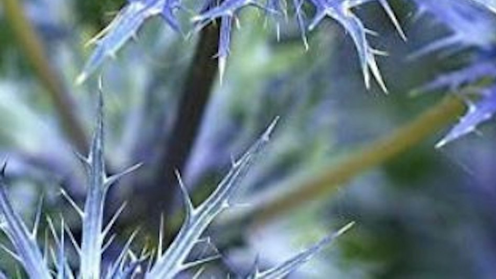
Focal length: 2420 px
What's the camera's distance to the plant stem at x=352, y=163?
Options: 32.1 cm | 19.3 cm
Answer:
32.1 cm
